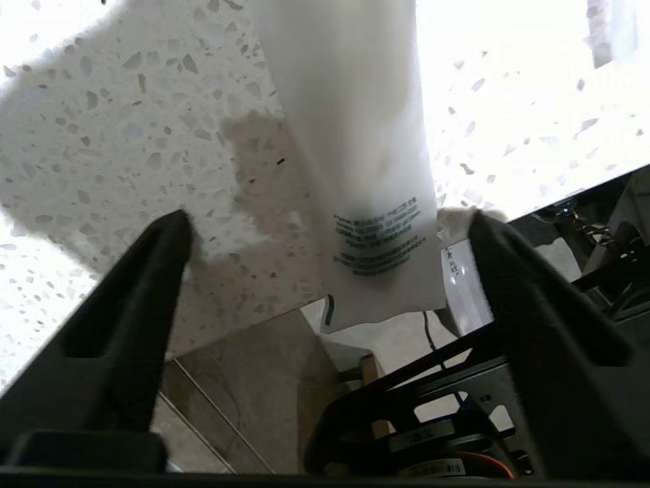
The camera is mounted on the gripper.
1. Estimate, in the real 3D scene, the distance from the long packet near 350,135 to the spot at 88,256. Report lengths in centimeters. Roughly is fine. Don't use digits.
Eight centimetres.
2. Please verify whether the lens is less than 5.1 centimetres from the long packet near 350,135.
No.
3. What's the camera's distance to the spot at 26,267 (centimeters)? Roughly is fine. Don't use digits.
Thirteen centimetres.
